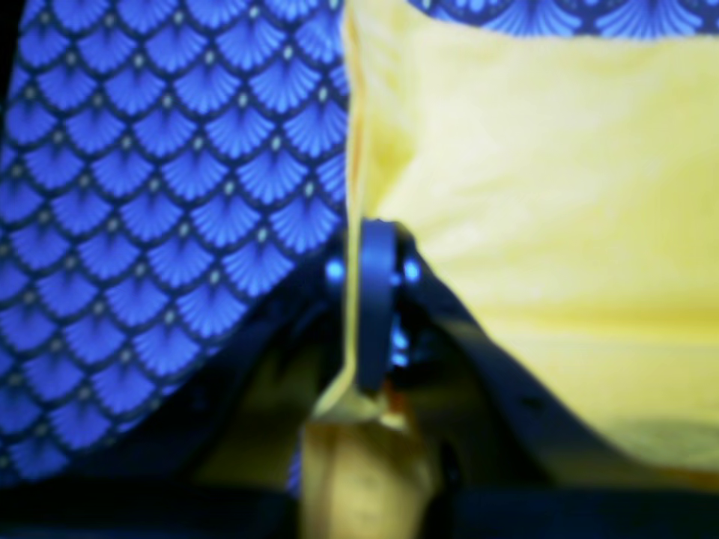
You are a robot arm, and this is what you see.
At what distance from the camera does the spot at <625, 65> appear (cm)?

13.7 cm

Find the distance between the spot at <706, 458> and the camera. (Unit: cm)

12.3 cm

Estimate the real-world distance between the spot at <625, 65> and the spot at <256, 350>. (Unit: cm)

15.2 cm

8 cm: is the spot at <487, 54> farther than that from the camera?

Yes

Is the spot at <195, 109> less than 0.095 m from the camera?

No

